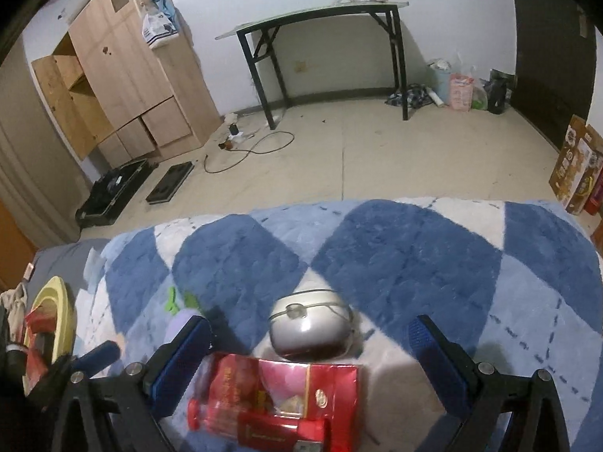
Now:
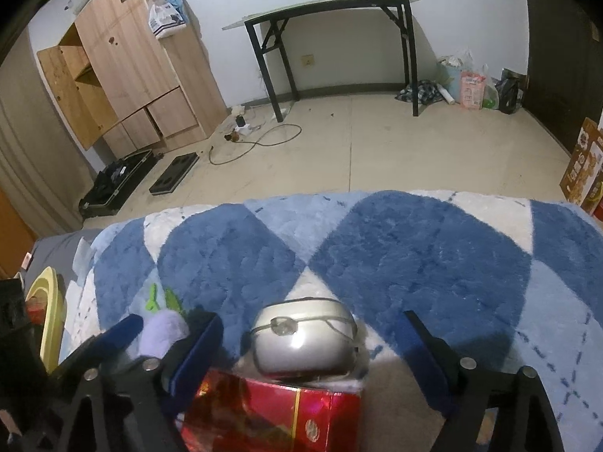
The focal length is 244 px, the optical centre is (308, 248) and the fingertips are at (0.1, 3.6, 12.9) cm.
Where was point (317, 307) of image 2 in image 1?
[320, 296]
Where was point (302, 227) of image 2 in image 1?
[303, 233]
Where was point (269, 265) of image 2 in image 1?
[276, 267]
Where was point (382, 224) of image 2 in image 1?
[371, 229]
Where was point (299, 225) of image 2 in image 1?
[301, 232]
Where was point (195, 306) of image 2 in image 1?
[213, 306]
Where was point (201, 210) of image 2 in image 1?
[211, 220]
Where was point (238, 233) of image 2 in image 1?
[248, 240]
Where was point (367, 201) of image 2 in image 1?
[359, 210]
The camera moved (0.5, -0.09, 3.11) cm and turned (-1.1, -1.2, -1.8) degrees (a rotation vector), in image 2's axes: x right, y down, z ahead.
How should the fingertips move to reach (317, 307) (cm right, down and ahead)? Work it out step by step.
In image 1: (320, 296)
Lens distortion: small
Corrected for the turn = (320, 296) rotated by (1.1, 1.2, 1.8) degrees = (324, 292)
Parallax in y = 292 - 307 = -15 px
Pixels from centre = 292 - 248 = 44 px
Depth = (focal length · move down - pixels from centre · move ahead) / parallax = (244 · (-0.09) - 44 · 3.11) / (-15) = (-21.96 - 136.84) / (-15) = -158.8 / (-15) = 10.6 cm
Right of the camera = (x - centre x) · depth / focal length = (317 - 308) · 10.6 / 244 = 0.4 cm
Down from the camera = (y - centre y) · depth / focal length = (307 - 248) · 10.6 / 244 = 2.6 cm
From the fingertips = (right, down, depth) - fingertips = (0.4, 2.6, 10.6) - (0.1, 3.6, 12.9) = (0.3, -1.0, -2.3) cm
Between the fingers? maybe
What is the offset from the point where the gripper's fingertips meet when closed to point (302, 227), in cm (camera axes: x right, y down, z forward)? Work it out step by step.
In image 1: (303, 233)
Lens distortion: small
Corrected for the turn = (303, 233) rotated by (1.1, 1.2, 1.8) degrees = (309, 228)
Parallax in x = 309 - 302 = 7 px, too small to triangulate
Depth by eye ≈ 17.8 cm
Right of the camera = (x - centre x) · depth / focal length = (302 - 308) · 17.8 / 244 = -0.4 cm
Down from the camera = (y - centre y) · depth / focal length = (227 - 248) · 17.8 / 244 = -1.5 cm
From the fingertips = (right, down, depth) - fingertips = (-0.4, -1.5, 17.8) - (0.1, 3.6, 12.9) = (-0.5, -5.1, 4.9) cm
Between the fingers? no
